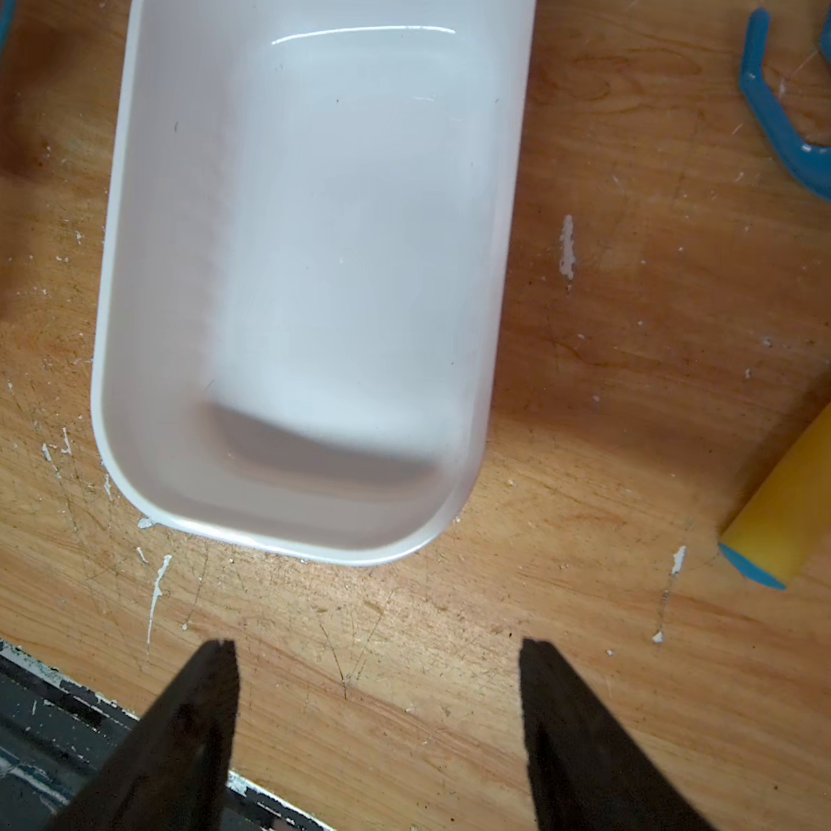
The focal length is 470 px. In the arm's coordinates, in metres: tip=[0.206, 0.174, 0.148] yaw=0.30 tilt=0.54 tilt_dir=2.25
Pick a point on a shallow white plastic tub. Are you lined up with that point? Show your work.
Shallow white plastic tub: pixel (320, 133)
Going straight down, the gripper lands at: (450, 528)
Error right in the picture ≈ -0.068 m
Error up in the picture ≈ 0.189 m
Picture right, in the arm's axes = (cos(yaw), sin(yaw)) = (cos(0.30), sin(0.30)) = (0.955, 0.296)
Picture up, in the arm's axes = (-sin(yaw), cos(yaw)) = (-0.296, 0.955)
Move = error right × picture right + error up × picture up = -0.068 × (0.955, 0.296) + 0.189 × (-0.296, 0.955) = (-0.121, 0.160) m
New position = tip + move = (0.206, 0.174) + (-0.121, 0.160) = (0.085, 0.334) m
Distance to move = √((-0.121)² + 0.160²) = 0.201 m
Lined up (within 0.02 m)? 0.201 ≥ 0.02, so no
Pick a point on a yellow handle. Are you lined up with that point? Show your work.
Yellow handle: pixel (796, 506)
Going straight down, the gripper lands at: (450, 528)
Error right in the picture ≈ 0.136 m
Error up in the picture ≈ 0.019 m
Picture right, in the arm's axes = (cos(yaw), sin(yaw)) = (cos(0.30), sin(0.30)) = (0.955, 0.296)
Picture up, in the arm's axes = (-sin(yaw), cos(yaw)) = (-0.296, 0.955)
Move = error right × picture right + error up × picture up = 0.136 × (0.955, 0.296) + 0.019 × (-0.296, 0.955) = (0.124, 0.058) m
New position = tip + move = (0.206, 0.174) + (0.124, 0.058) = (0.330, 0.232) m
Distance to move = √(0.124² + 0.058²) = 0.137 m
Lined up (within 0.02 m)? 0.137 ≥ 0.02, so no
